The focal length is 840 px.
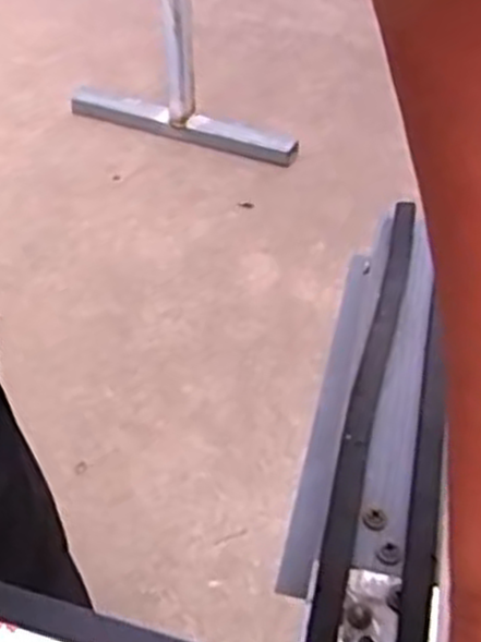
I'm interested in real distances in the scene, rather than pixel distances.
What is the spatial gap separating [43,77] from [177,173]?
40.4 centimetres

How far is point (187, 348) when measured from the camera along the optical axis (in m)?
1.323

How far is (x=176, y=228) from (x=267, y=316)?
246 millimetres

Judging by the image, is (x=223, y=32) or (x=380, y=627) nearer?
(x=380, y=627)

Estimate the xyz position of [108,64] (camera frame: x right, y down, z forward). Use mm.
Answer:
(-294, -574, 1852)

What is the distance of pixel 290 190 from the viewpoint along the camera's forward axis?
1539 millimetres

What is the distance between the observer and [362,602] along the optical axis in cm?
29.0

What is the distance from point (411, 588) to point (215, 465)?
0.888 m

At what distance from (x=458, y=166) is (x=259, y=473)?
1052mm

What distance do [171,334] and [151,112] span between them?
0.541m

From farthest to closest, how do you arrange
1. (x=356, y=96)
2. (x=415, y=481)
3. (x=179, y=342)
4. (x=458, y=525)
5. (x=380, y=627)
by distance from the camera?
(x=356, y=96), (x=179, y=342), (x=415, y=481), (x=380, y=627), (x=458, y=525)

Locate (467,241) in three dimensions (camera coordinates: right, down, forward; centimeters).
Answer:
(4.0, -1.4, 14.6)

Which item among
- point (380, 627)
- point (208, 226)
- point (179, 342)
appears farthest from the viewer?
point (208, 226)

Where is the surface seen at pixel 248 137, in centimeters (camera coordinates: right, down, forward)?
(1.5, -35.8, 160.8)

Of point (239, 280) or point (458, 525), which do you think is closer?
point (458, 525)

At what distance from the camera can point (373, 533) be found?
306 millimetres

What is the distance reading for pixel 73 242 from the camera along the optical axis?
147.2 cm

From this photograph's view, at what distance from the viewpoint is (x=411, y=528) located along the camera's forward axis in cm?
30.4

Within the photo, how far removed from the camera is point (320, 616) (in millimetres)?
285

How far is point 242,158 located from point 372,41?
0.571 meters

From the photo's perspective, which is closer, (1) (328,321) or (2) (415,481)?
(2) (415,481)

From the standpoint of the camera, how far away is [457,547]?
0.166 meters

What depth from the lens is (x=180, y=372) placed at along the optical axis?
1289 millimetres
